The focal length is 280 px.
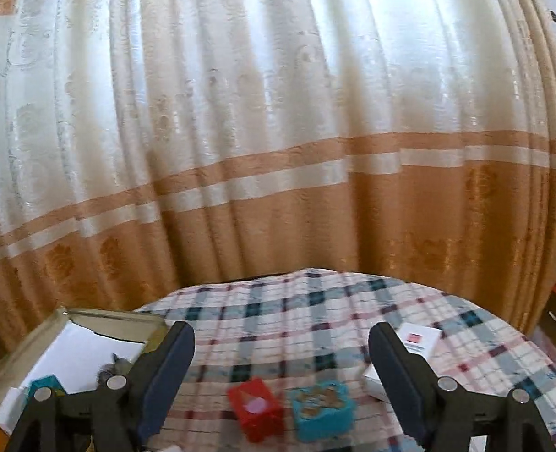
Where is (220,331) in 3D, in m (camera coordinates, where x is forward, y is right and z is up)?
(0.316, -0.070, -0.125)

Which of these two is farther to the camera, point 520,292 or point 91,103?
point 520,292

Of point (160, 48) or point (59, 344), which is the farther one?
point (160, 48)

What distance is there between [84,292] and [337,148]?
632 mm

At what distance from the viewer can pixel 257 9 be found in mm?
351

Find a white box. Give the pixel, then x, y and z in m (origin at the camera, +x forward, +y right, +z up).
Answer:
(417, 340), at (0.207, 0.121, -0.097)

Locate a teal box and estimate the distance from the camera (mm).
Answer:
(323, 407), 162 mm

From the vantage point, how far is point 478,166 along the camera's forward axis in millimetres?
495

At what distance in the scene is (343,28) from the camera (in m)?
0.38

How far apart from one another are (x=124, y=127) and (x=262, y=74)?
0.783ft

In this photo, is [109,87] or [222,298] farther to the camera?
[109,87]

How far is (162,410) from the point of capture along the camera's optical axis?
2.62 inches

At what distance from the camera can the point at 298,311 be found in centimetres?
32.3

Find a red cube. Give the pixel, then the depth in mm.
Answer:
(255,407), 171 mm

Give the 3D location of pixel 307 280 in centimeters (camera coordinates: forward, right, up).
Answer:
(37.8, 4.0, -7.4)

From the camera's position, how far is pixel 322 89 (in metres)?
0.35

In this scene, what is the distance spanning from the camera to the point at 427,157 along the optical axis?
1.533 ft

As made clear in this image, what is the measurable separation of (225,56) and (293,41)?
106 mm

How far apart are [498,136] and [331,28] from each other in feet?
1.28

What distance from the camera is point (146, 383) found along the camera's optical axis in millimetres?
67
